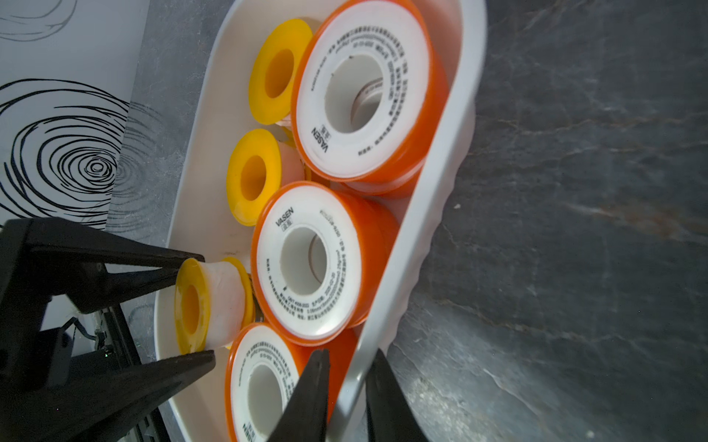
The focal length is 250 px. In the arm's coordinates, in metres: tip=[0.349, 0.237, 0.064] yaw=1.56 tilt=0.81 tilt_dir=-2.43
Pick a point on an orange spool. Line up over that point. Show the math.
Orange spool: pixel (325, 234)
Spot straight below the gripper: (404, 324)
Error right in the picture: about -0.014 m
Error up in the picture: about 0.046 m
Picture right, in the arm's axes = (cos(yaw), sin(yaw)) = (cos(1.56), sin(1.56)) = (0.011, 1.000)
Picture up, in the arm's axes = (-sin(yaw), cos(yaw)) = (-1.000, 0.011)
Move = error right * picture right + error up * picture up = -0.014 * (0.011, 1.000) + 0.046 * (-1.000, 0.011) = (-0.046, -0.013) m
New position = tip + move = (0.349, 0.237) + (-0.046, -0.013) = (0.303, 0.224) m
Length of the move = sqrt((-0.046)^2 + (-0.013)^2) = 0.048 m
Lined up before moving (within 0.02 m)? 0.048 >= 0.02, so no
